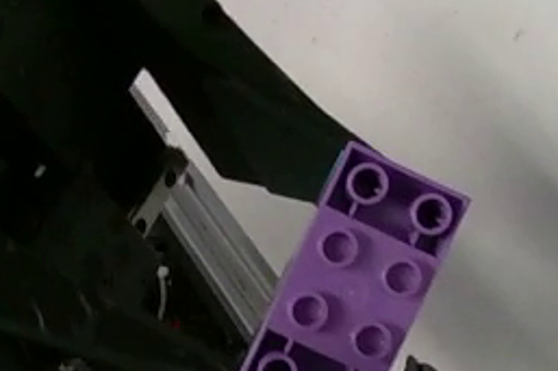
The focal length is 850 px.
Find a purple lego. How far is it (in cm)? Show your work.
Pixel: (350, 298)
Edges: (292, 264), (413, 321)
Size in pixels = sqrt((413 - 292)^2 + (321 - 264)^2) = 134 px
Physical size: about 3.1 cm
Depth = focal length * physical size / size in pixels = 850 * 3.1 / 134 = 19.7 cm
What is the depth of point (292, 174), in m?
0.255
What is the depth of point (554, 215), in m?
0.350
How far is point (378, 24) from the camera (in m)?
0.426
